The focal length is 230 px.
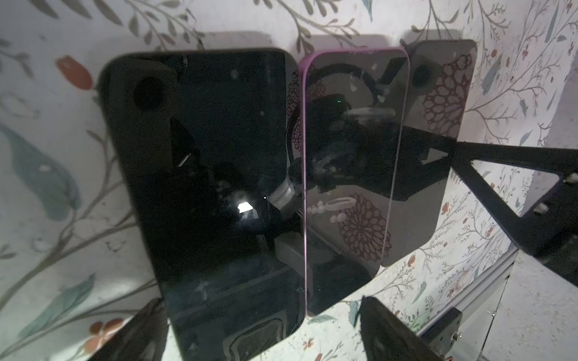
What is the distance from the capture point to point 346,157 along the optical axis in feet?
0.404

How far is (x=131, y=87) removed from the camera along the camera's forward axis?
64 millimetres

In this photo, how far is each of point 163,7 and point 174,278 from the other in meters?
0.091

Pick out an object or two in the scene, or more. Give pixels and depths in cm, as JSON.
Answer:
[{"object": "purple-edged phone", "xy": [348, 175], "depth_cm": 12.8}]

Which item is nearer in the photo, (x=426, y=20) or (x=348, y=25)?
(x=348, y=25)

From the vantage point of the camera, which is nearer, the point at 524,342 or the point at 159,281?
the point at 159,281

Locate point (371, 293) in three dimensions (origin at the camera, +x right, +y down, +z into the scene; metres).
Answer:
(0.068, 0.090, 0.202)

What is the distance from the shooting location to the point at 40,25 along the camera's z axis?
56mm

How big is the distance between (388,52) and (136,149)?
0.391 ft

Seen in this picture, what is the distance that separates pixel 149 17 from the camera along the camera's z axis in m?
0.069

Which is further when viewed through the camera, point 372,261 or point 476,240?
point 476,240

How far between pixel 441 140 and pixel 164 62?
0.180 metres

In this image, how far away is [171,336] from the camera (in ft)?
0.330

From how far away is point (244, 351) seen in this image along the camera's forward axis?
4.85 inches

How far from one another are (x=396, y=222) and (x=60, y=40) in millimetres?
193

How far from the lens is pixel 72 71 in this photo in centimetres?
6.2

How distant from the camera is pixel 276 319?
0.426 feet

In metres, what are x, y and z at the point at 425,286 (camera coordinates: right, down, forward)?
(0.146, 0.107, 0.264)
